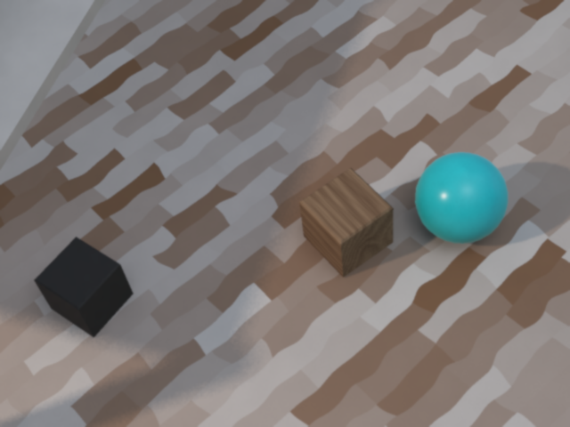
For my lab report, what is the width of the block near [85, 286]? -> 0.04 m
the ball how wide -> 0.05 m
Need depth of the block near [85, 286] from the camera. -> 0.45 m
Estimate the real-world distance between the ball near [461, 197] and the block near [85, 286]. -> 0.19 m
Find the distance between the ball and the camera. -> 0.45 m
